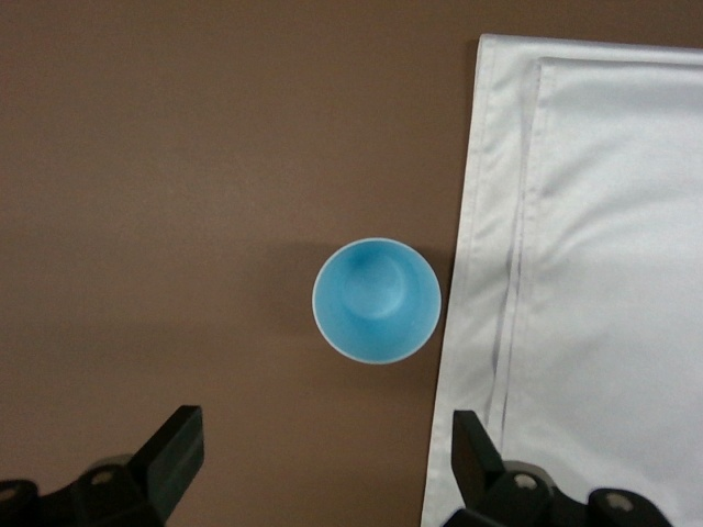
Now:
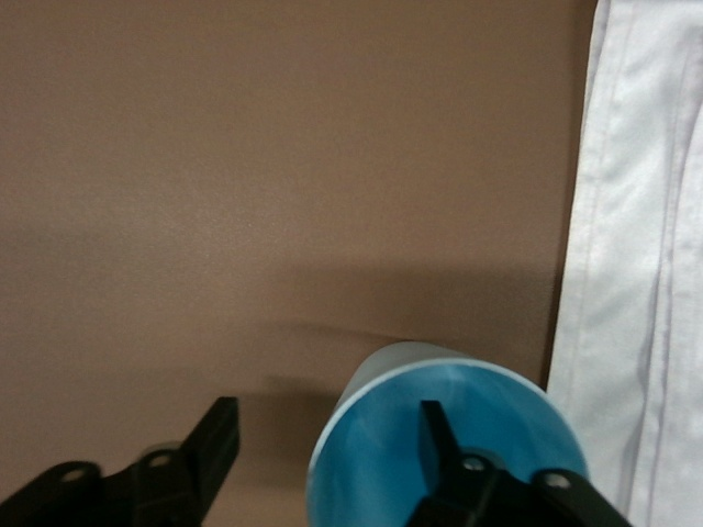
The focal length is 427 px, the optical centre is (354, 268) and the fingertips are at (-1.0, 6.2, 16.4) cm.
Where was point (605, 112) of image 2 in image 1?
[483, 111]
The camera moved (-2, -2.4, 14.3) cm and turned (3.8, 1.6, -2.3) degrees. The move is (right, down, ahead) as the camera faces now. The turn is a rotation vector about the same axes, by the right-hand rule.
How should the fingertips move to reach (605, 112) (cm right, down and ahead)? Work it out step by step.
Match in image 1: (483, 111)
Lens distortion: small
Corrected for the turn = (483, 111) rotated by (-3.8, -1.6, 2.3) degrees = (473, 148)
Shift in x = 473 - 605 = -132 px
Pixels from centre = 473 - 354 = 119 px
Depth = (focal length * move right - pixels from centre * move ahead) / shift = (427 * (-2) - 119 * 14.3) / (-132) = (-854 - 1701.7) / (-132) = -2555.7 / (-132) = 19.4 cm
Right of the camera ~ 11.6 cm
Down from the camera ~ -7.1 cm
From the fingertips = (right, down, depth) - fingertips = (11.6, -7.1, 19.4) - (-1.0, 6.2, 16.4) = (12.6, -13.3, 3.0) cm
Would the fingertips close on that exact spot? no
